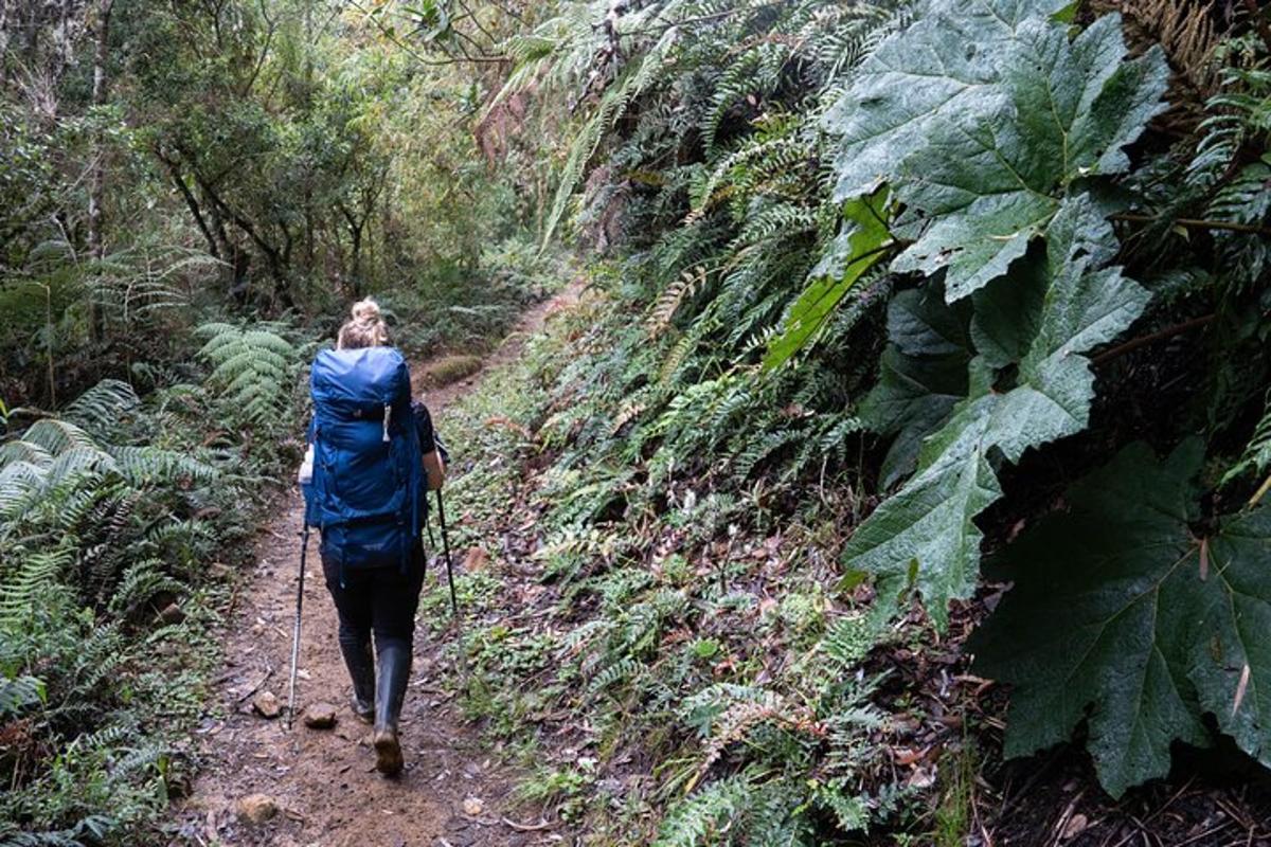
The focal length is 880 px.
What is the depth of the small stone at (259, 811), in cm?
388.9
